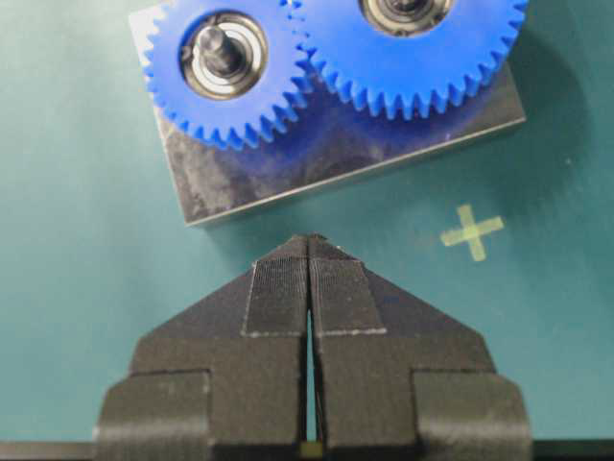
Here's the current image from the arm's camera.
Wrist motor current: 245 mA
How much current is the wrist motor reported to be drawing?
245 mA

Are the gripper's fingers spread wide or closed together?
They are closed together, or very nearly so.

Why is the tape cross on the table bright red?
It's actually yellow, not red.

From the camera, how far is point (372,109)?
approximately 224 mm

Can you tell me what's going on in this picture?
A dark two-fingered gripper is over a green surface, facing a metal block with two toothed wheels mounted on it, near a small tape cross.

